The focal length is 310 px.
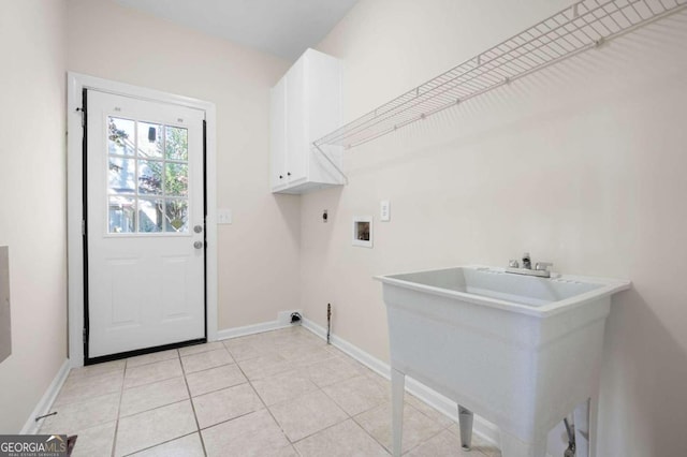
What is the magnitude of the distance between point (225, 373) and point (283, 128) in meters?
1.95

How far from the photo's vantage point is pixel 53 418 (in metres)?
1.56

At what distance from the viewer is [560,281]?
111 cm

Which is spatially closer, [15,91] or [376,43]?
[15,91]

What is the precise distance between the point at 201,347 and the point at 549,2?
9.96ft

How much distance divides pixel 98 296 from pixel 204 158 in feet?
4.32

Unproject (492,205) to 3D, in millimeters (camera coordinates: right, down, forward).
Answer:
(690, -107, 1421)

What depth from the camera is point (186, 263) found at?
256 centimetres

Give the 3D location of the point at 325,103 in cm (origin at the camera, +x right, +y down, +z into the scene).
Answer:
(-14, -97, 238)

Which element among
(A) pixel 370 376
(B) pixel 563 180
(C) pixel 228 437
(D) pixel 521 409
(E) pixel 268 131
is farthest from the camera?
(E) pixel 268 131

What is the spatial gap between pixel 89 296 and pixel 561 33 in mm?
3127

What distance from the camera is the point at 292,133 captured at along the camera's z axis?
2.50 metres

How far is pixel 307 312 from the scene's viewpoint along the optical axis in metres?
2.99

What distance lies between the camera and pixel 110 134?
229cm

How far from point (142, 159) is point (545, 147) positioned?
2.67 meters

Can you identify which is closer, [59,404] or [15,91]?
[15,91]

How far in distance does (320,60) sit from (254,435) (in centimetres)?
246

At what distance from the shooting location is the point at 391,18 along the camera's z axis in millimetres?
1977

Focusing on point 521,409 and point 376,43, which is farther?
point 376,43

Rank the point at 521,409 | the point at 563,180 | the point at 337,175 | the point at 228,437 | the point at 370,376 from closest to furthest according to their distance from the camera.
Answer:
1. the point at 521,409
2. the point at 563,180
3. the point at 228,437
4. the point at 370,376
5. the point at 337,175

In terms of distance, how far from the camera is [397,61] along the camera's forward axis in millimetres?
1929

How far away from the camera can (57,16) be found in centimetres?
193

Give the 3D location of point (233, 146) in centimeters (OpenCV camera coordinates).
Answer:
(-99, -74, 276)
